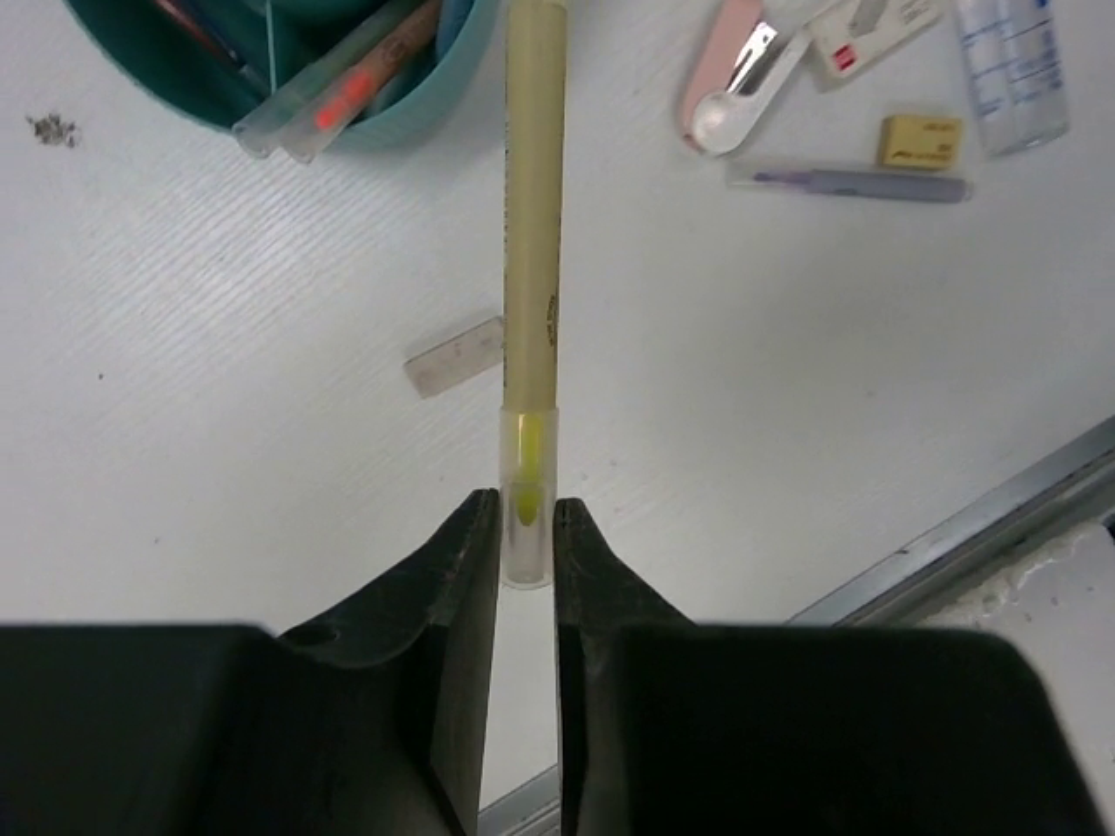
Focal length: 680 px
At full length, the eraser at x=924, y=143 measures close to 4 cm.
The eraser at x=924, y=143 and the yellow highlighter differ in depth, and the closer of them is the yellow highlighter.
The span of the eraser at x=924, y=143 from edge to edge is 2 cm.
